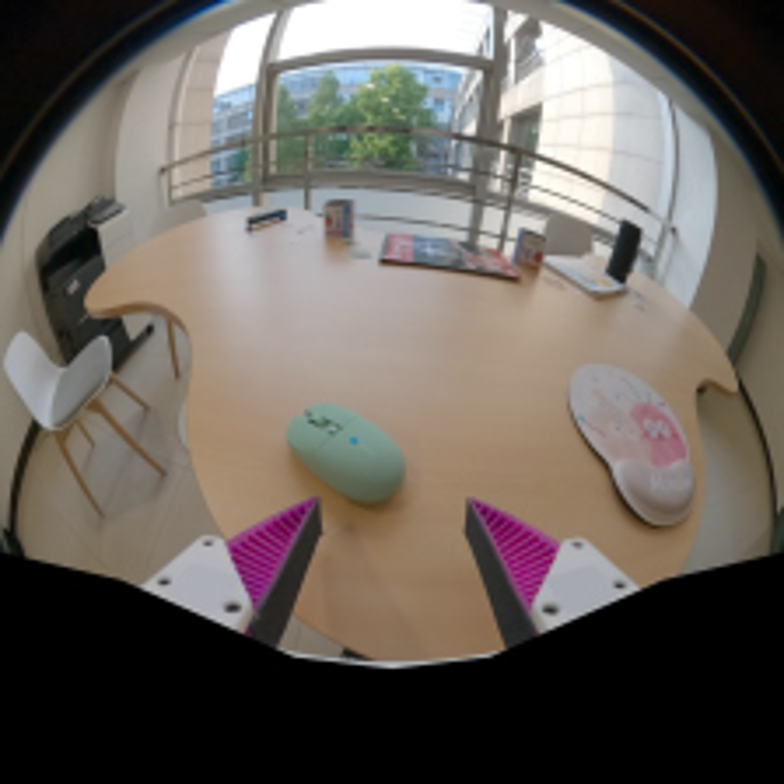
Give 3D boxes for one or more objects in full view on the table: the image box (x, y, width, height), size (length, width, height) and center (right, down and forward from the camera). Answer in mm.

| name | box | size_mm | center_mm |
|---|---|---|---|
| green computer mouse | [287, 402, 119, 102] | [93, 49, 34] | [-35, 47, 225] |

